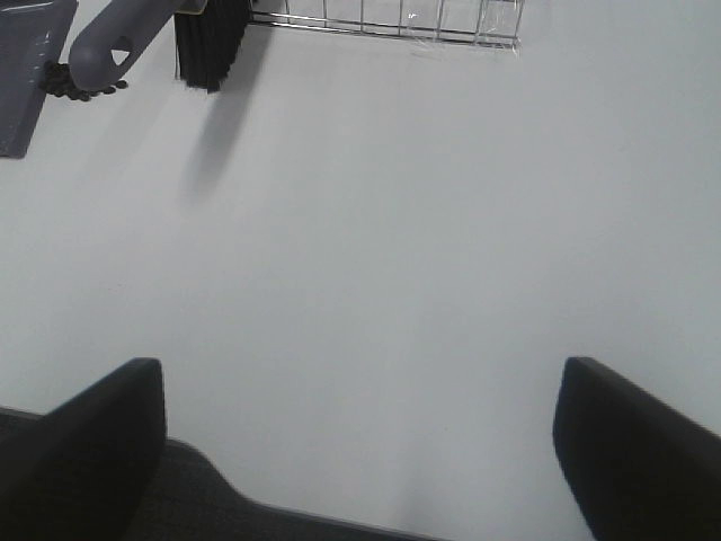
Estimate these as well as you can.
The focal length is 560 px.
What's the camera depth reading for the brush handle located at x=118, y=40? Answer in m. 0.342 m.
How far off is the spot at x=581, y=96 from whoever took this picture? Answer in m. 0.499 m.
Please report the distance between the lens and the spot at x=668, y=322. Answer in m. 0.376 m.
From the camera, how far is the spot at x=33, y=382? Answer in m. 0.355 m.
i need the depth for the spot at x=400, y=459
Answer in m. 0.328 m.
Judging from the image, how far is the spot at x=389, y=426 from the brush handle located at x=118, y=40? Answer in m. 0.283 m.
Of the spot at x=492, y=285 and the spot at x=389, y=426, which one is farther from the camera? The spot at x=492, y=285.
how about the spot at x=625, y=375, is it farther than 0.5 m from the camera No.
